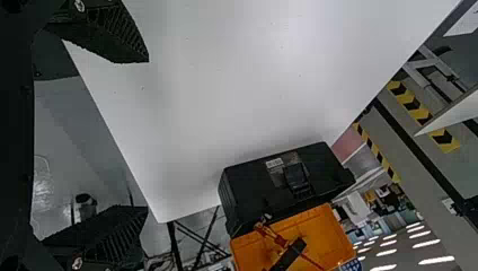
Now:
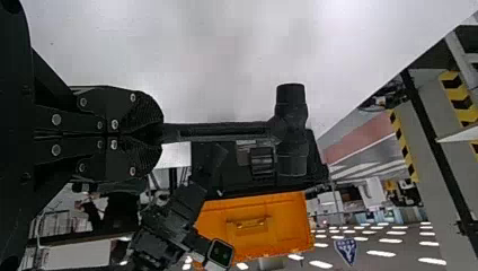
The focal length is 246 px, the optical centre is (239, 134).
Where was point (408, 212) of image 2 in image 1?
[392, 220]
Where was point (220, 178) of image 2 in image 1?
[265, 203]
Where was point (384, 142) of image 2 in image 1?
[354, 157]
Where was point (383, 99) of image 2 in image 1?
hidden
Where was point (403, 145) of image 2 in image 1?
[376, 151]
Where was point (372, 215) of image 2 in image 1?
[361, 231]
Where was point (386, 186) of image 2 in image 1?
[366, 199]
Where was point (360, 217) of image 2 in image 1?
[350, 237]
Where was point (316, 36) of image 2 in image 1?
[344, 51]
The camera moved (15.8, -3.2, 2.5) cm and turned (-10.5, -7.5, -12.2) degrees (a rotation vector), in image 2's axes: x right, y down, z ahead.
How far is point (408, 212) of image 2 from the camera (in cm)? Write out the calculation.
Match in image 1: (392, 220)
Lens distortion: small
With the camera's turn undone = (392, 220) rotated by (10.5, 7.5, 12.2) degrees = (411, 212)
Shift in x = 411 - 408 = 3 px, too small to triangulate
Depth by eye ≈ 909.3 cm
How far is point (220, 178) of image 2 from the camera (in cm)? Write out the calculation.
Match in image 1: (265, 203)
Lens distortion: small
With the camera's turn undone = (265, 203) rotated by (10.5, 7.5, 12.2) degrees = (286, 165)
Shift in x = 286 - 220 = 66 px
Pixels from centre = 286 - 239 = 47 px
Depth = (focal length · move right - pixels from centre · move ahead) / shift = (246 · 15.8 - 47 · 2.5) / 66 = (3886.8 - 117.5) / 66 = 3769.3 / 66 = 57.1 cm
